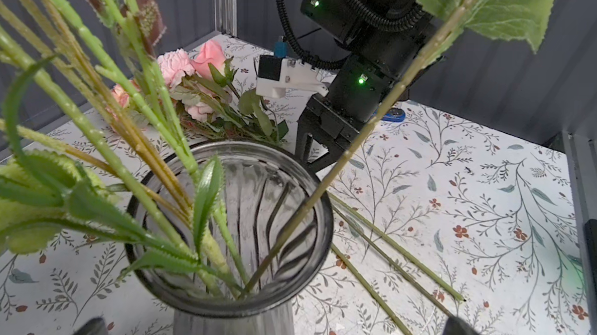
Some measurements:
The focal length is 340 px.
Between the smoky ribbed vase seen at (x=261, y=198) and the green leaf seen at (x=509, y=12), which has the smaller pixel column number, counting from the image's left edge: the smoky ribbed vase seen at (x=261, y=198) or the green leaf seen at (x=509, y=12)? the smoky ribbed vase
Which direction, right or left, is a sideways-moving arm going if it passes over the smoky ribbed vase seen at (x=261, y=198) before the green leaf seen at (x=509, y=12)? right
Looking from the bottom of the picture upward, is the green leaf seen at (x=509, y=12) seen earlier than the smoky ribbed vase seen at (x=261, y=198)? no
